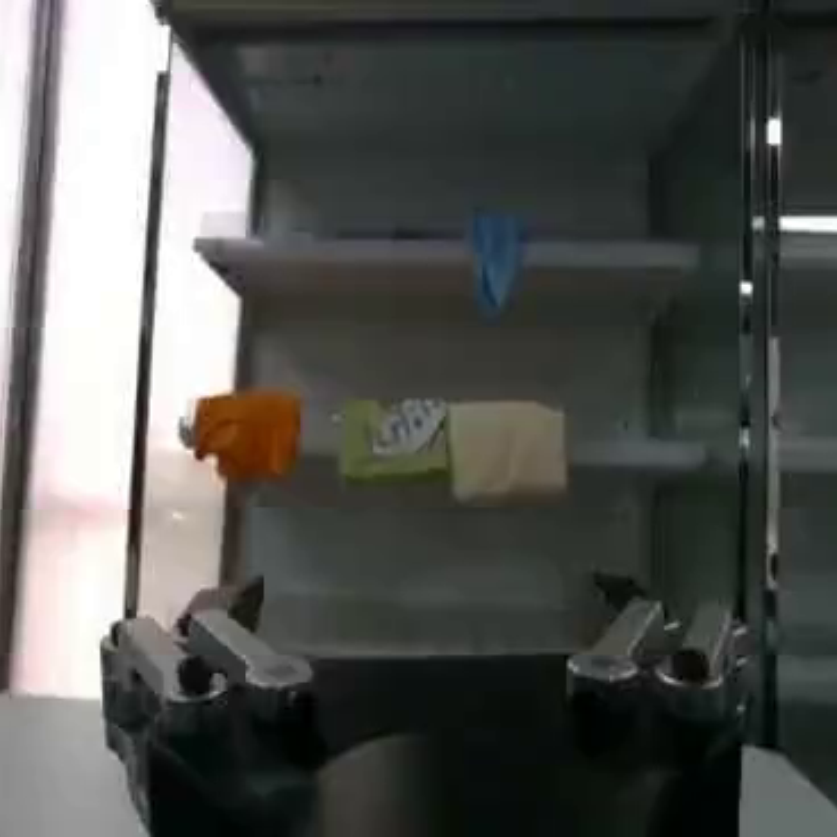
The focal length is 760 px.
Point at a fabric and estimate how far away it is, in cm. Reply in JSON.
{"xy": [394, 435], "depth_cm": 127.4}
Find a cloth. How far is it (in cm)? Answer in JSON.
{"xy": [506, 440], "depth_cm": 125.7}
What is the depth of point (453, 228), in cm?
169.8
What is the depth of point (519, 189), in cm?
168.7
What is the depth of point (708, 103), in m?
1.28
